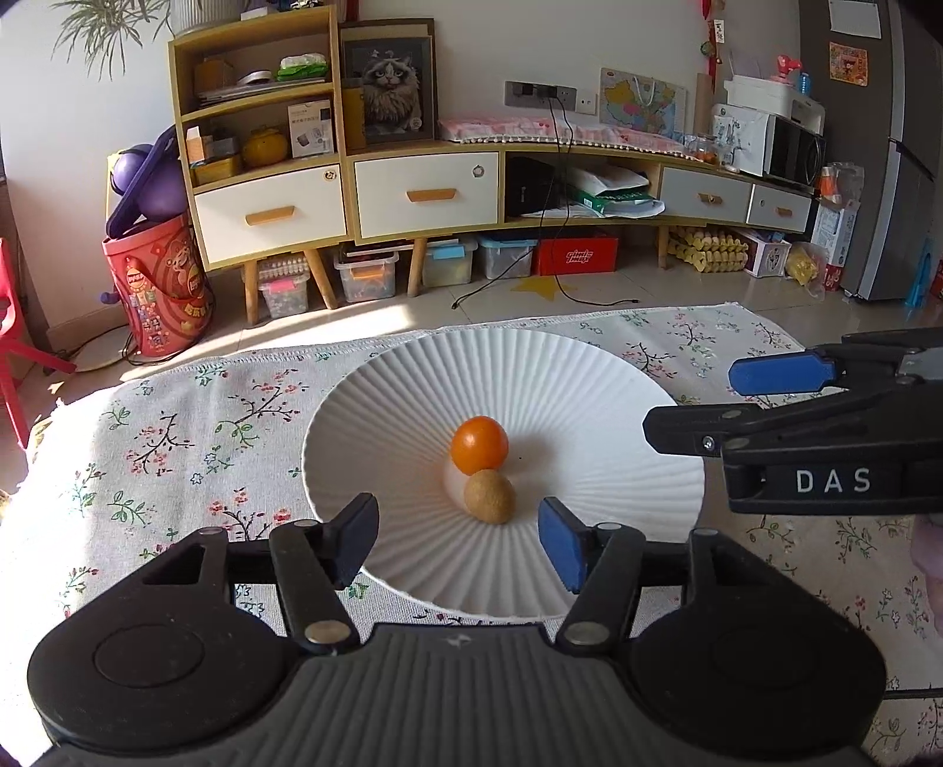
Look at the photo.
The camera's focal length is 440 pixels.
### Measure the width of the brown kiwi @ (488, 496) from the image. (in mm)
26 millimeters

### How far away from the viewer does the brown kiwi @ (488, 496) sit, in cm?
21.1 centimeters

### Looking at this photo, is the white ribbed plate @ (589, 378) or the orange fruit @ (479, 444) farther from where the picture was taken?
the white ribbed plate

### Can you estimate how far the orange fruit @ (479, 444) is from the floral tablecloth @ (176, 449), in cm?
21.1 centimeters

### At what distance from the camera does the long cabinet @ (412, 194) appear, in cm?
97.9 centimeters

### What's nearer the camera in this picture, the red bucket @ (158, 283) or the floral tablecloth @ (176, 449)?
the floral tablecloth

